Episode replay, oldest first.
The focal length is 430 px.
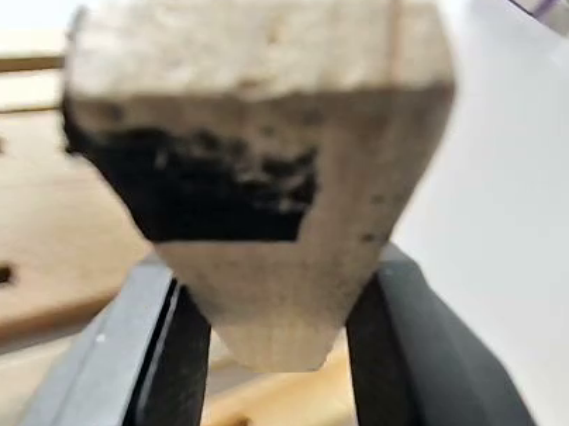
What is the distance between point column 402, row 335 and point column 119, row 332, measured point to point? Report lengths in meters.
roughly 0.041 m
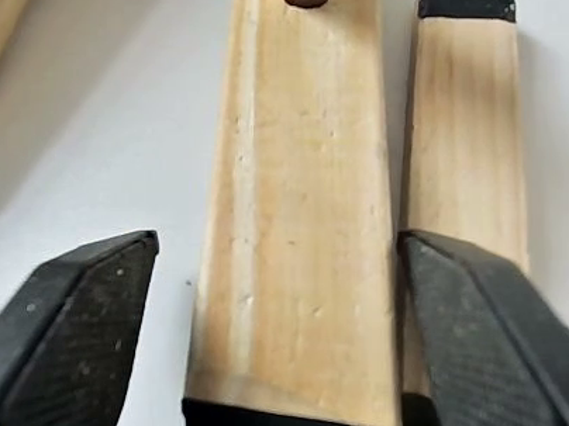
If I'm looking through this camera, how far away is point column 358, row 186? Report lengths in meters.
roughly 0.095 m
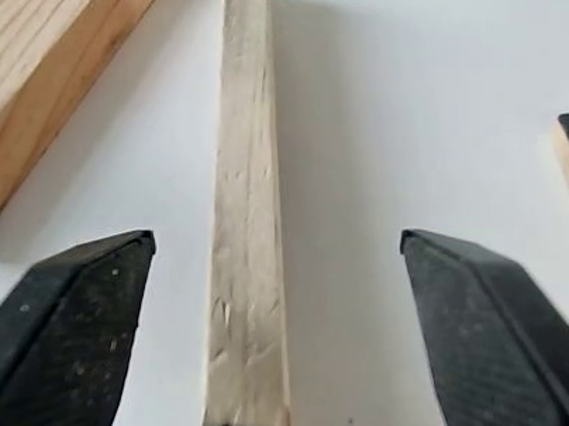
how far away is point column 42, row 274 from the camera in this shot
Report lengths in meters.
roughly 0.069 m
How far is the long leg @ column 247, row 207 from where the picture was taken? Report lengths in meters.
roughly 0.107 m
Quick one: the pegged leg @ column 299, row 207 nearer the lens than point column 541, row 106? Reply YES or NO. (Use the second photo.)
YES
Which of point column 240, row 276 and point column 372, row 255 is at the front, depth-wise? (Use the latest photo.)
point column 240, row 276
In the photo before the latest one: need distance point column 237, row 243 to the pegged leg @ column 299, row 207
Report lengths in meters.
roughly 0.016 m
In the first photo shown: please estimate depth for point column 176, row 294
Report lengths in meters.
roughly 0.068 m
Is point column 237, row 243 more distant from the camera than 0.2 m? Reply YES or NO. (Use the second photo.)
NO
